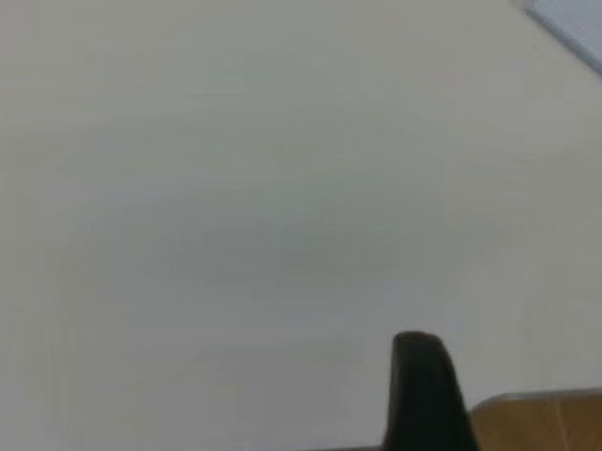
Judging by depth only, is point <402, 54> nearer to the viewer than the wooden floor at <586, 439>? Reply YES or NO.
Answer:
YES.
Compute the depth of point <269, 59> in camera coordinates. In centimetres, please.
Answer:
56.5 centimetres, roughly.
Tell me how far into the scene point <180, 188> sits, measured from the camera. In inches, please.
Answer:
20.4 inches.
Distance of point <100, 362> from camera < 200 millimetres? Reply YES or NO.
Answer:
NO.
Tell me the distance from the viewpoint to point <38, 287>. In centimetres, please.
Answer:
It's 48.8 centimetres away.
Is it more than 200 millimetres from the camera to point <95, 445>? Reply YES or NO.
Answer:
YES.
